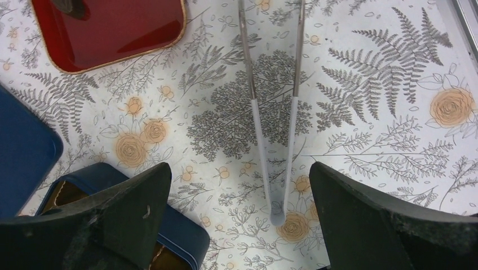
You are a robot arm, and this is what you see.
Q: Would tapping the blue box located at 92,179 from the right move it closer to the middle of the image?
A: No.
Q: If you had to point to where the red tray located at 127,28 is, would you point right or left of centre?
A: Left.
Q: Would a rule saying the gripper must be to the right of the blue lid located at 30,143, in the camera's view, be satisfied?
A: Yes.
